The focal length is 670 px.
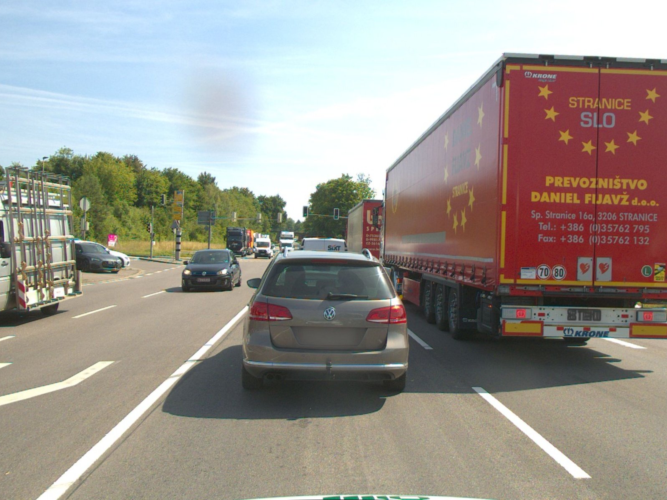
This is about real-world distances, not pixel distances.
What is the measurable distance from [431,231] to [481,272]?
4366mm

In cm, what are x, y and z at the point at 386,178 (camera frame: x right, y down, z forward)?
(174, -223, 2198)

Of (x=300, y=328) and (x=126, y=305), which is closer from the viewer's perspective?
(x=300, y=328)

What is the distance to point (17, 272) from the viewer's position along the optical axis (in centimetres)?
1332

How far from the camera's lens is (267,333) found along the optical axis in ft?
20.9

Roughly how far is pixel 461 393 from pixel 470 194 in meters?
4.19

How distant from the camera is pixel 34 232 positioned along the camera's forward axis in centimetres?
1369

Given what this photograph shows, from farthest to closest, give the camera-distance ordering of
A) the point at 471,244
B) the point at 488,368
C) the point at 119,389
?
the point at 471,244, the point at 488,368, the point at 119,389

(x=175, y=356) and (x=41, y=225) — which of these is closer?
(x=175, y=356)

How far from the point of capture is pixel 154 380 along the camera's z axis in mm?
7666

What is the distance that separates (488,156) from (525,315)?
2.21m

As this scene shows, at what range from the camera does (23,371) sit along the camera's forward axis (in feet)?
27.4

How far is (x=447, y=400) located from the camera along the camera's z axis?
22.8ft

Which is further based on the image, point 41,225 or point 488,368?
point 41,225

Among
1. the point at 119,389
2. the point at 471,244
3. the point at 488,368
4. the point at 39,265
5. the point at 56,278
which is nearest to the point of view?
the point at 119,389

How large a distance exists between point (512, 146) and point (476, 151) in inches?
57.0

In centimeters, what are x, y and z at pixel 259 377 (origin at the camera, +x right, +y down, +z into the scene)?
(-76, 124, 687)

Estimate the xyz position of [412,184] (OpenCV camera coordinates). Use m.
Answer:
(1.97, -1.56, 16.76)

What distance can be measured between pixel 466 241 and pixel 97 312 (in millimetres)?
9294

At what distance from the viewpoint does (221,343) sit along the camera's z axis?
1055 cm

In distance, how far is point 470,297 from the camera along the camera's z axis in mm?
11206

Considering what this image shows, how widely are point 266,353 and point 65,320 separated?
950 centimetres

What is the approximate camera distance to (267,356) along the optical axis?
636cm
